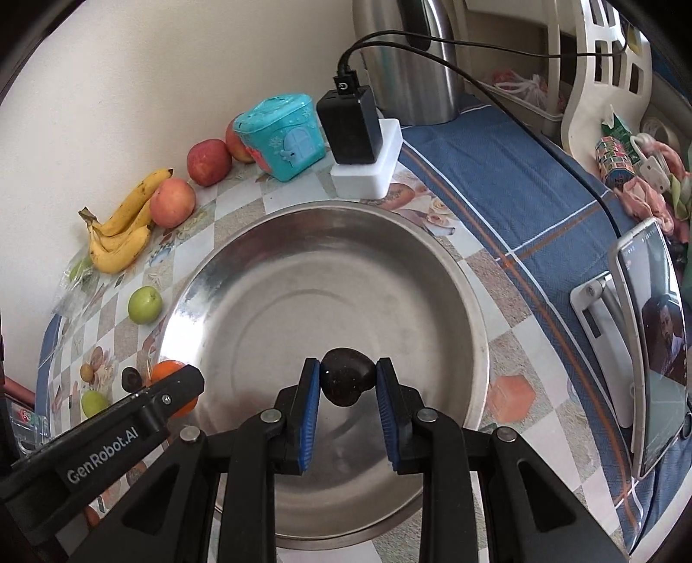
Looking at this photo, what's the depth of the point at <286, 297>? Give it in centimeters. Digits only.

20.3

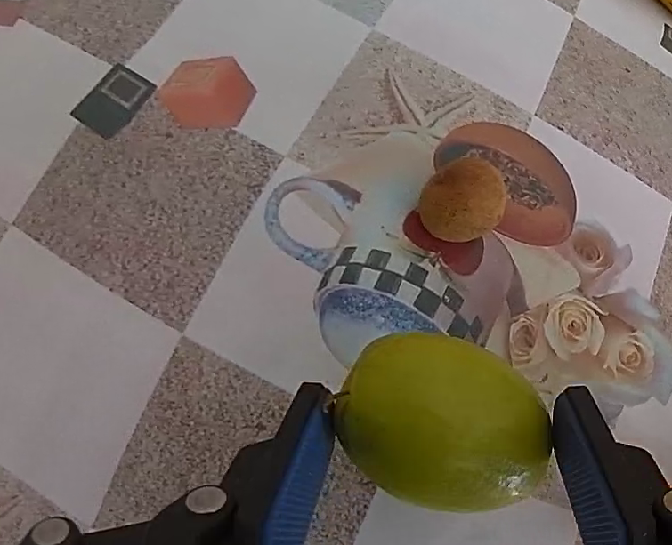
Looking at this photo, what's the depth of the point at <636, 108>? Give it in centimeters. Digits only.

18.8

